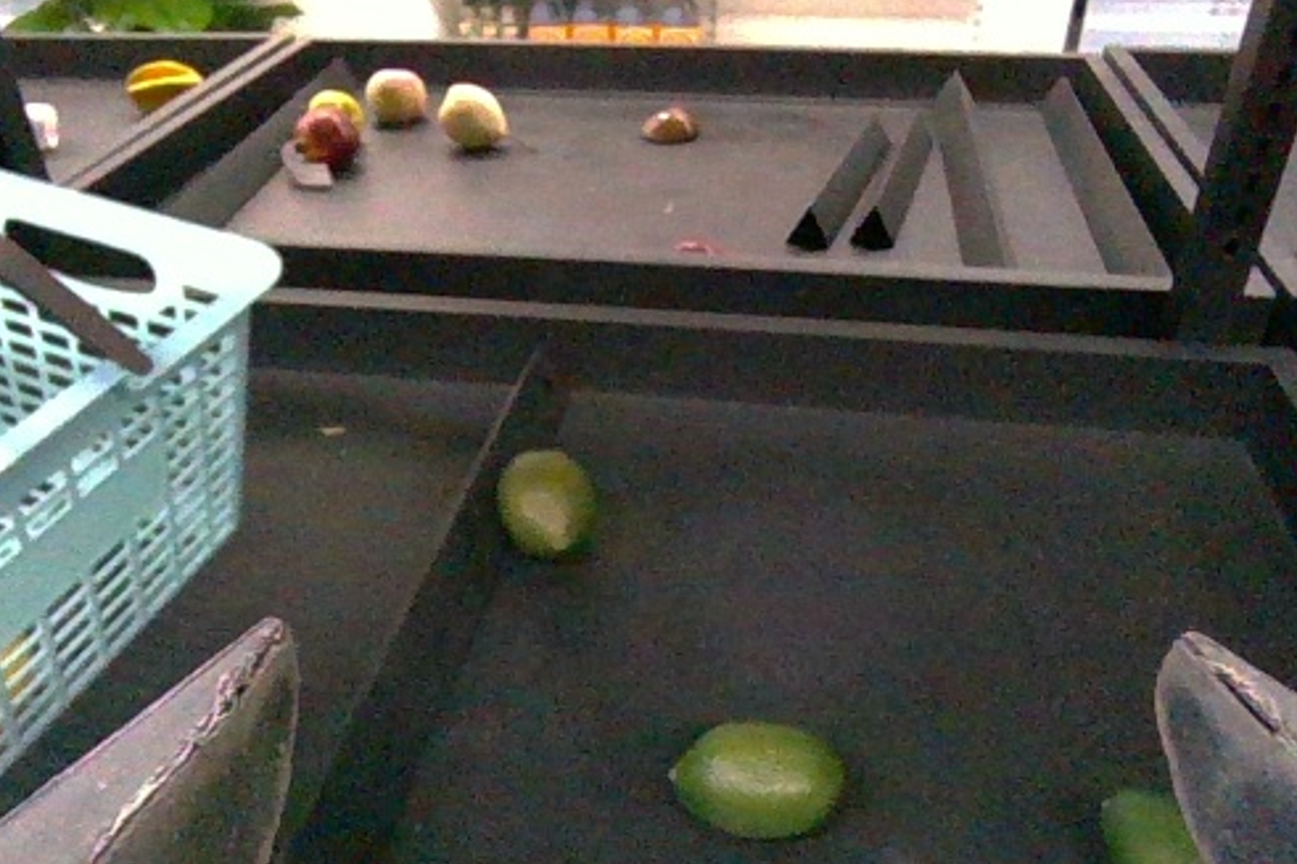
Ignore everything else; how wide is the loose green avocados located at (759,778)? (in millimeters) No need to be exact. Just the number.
56
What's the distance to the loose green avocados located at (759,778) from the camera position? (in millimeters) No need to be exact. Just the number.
520
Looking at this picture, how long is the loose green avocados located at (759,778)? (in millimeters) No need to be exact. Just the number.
88
